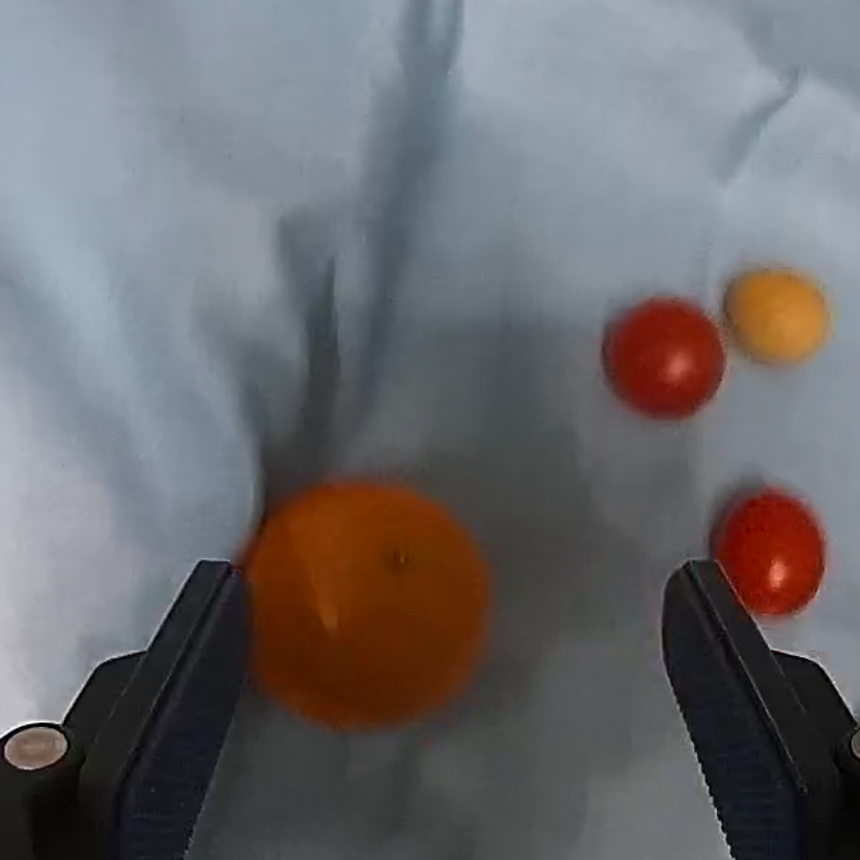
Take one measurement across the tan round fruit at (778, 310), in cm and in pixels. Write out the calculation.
Real size ≈ 2.5 cm
Opposite edges: (778, 268), (778, 364)
Size in the image = 364 - 268 = 96 px
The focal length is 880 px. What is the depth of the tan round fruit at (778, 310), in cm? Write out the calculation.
Distance = focal length × real size / size in the image = 880 × 2.5 / 96 = 22.9 cm
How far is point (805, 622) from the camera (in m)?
0.192
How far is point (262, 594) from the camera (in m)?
0.139
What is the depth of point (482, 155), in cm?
22.3
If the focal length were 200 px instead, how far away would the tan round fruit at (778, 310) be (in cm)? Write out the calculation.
Distance = focal length × real size / size in the image = 200 × 2.5 / 96 = 5.2 cm
